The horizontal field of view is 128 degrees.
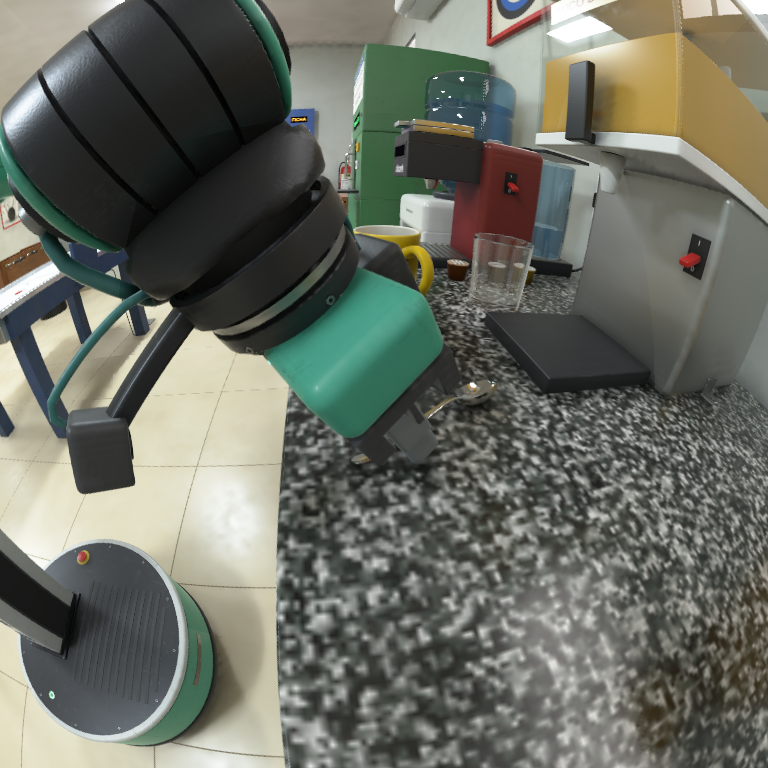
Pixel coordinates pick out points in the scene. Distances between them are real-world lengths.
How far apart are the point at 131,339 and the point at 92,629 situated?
7.780 ft

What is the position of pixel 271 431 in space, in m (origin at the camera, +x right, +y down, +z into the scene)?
(-0.507, 0.214, 1.486)

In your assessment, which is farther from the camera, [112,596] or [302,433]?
[112,596]

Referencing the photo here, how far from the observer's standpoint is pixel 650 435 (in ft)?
0.769

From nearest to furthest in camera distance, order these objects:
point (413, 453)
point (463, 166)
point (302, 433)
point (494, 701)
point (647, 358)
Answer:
point (494, 701) → point (413, 453) → point (302, 433) → point (647, 358) → point (463, 166)

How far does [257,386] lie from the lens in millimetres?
1764

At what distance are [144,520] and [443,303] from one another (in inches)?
51.43

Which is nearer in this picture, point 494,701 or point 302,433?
point 494,701

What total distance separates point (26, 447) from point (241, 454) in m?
1.442

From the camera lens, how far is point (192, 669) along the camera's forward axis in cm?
49.7

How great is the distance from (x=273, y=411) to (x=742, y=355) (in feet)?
5.486

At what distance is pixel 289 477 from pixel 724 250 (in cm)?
40.4

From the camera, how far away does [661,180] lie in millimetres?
229

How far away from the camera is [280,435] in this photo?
1.469 metres

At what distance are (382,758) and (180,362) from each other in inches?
90.26

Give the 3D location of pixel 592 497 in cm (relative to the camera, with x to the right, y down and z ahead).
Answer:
(13.5, 7.4, 18.7)

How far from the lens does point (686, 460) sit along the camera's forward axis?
20.7cm

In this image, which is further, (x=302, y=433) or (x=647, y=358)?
(x=647, y=358)

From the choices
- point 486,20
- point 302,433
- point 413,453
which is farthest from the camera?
point 486,20

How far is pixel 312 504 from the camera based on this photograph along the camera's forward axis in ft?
0.601

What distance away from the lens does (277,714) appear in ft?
1.871

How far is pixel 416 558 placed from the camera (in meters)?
0.158

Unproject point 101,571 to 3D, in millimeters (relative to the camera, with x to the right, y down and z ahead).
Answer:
(-744, 493, 593)
